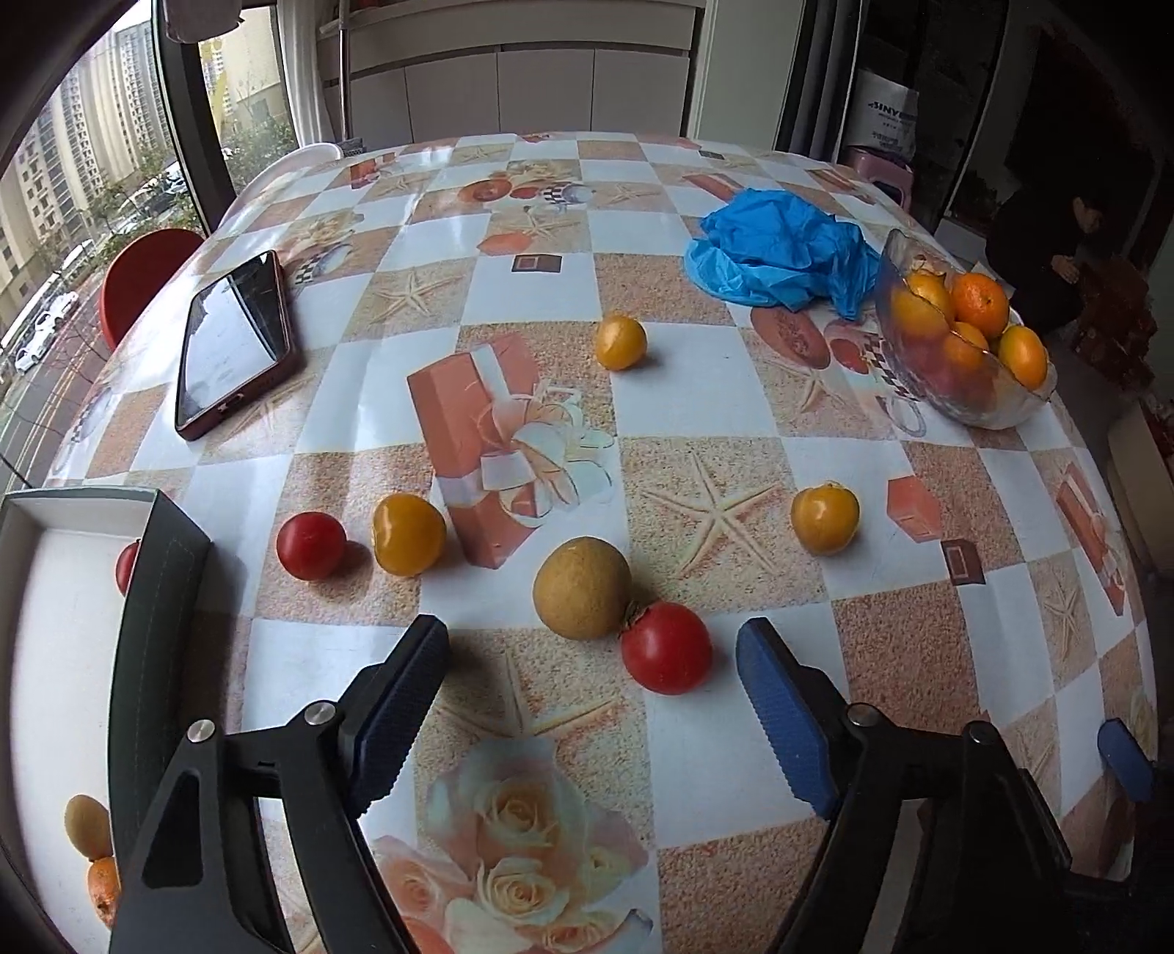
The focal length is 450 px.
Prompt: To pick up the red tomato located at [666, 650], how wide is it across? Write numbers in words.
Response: Two centimetres.

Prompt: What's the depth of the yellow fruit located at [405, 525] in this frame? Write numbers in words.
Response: Eleven centimetres.

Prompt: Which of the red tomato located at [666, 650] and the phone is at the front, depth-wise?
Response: The red tomato.

